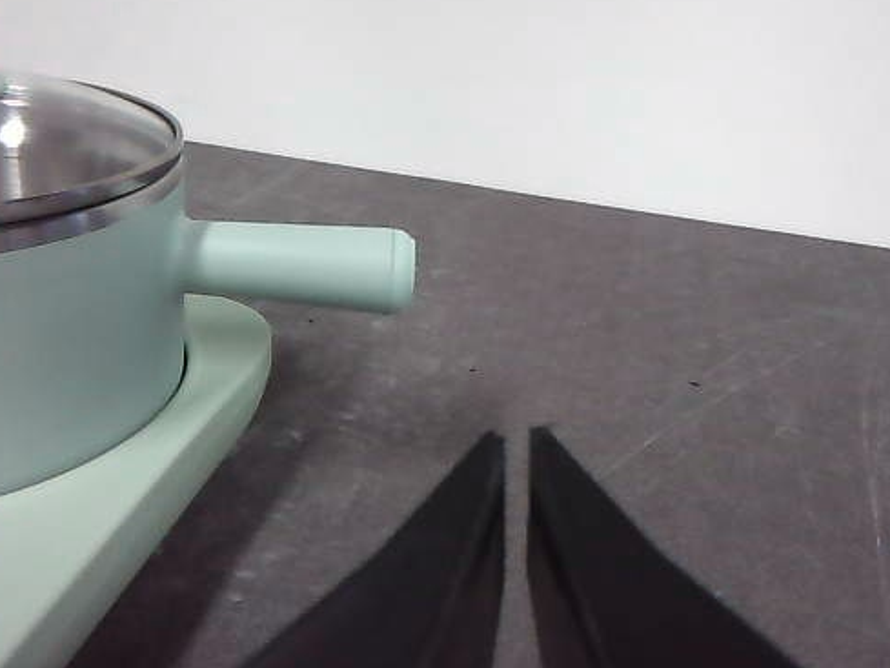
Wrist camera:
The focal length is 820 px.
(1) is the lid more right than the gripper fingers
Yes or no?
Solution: No.
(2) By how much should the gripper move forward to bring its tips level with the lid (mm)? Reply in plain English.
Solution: About 175 mm along the axis.
